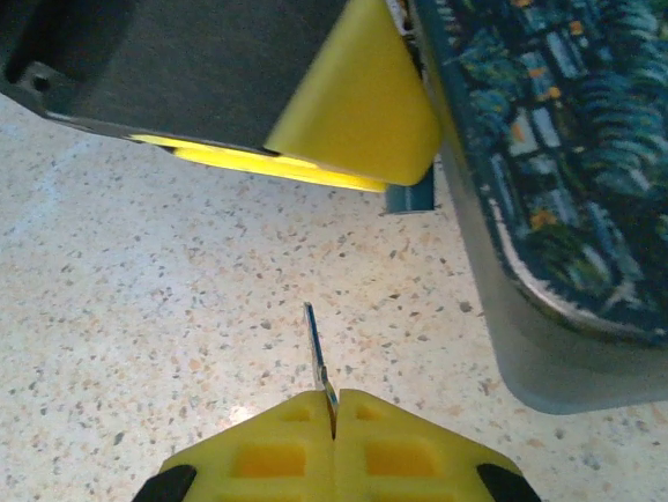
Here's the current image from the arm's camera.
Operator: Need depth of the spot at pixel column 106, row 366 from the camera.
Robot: 189 mm
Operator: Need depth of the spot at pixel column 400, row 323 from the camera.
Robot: 146 mm
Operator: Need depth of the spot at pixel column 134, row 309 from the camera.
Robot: 196 mm
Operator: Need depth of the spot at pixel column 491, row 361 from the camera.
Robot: 130 mm
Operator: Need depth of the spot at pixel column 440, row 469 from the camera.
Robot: 64 mm
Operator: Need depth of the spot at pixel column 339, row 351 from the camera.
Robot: 150 mm
